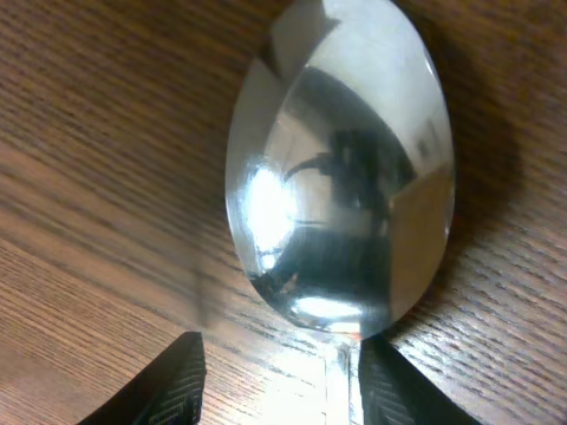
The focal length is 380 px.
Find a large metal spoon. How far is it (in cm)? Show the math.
Location: (340, 158)
Edges: (228, 211), (451, 211)
Span in the image = 451 - 228 = 223 px
Actual span ≈ 4.4 cm
Depth = focal length * actual span / span in the image = 380 * 4.4 / 223 = 7.5 cm
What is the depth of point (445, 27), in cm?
6.8
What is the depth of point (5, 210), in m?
0.104
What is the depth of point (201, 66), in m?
0.079
